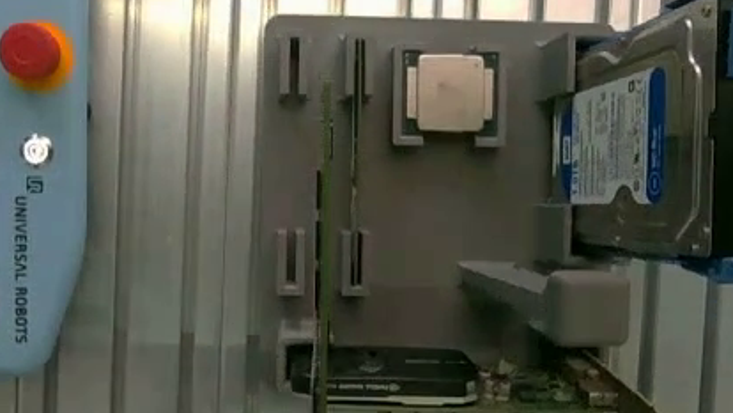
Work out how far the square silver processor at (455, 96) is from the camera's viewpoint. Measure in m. 0.393 m.
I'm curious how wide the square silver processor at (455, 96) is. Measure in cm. 4.6 cm.
